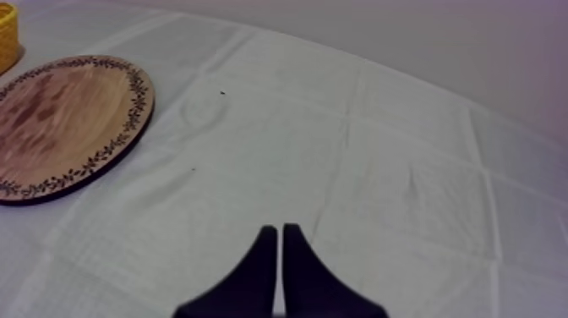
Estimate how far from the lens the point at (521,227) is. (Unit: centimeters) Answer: approximately 36.9 cm
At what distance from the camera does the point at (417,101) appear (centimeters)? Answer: approximately 52.2 cm
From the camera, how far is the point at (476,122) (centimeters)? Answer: approximately 52.5 cm
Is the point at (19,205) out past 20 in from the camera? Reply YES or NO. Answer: NO
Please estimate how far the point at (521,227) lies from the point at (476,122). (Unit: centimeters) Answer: approximately 22.5 cm
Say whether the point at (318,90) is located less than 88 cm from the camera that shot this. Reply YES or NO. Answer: YES
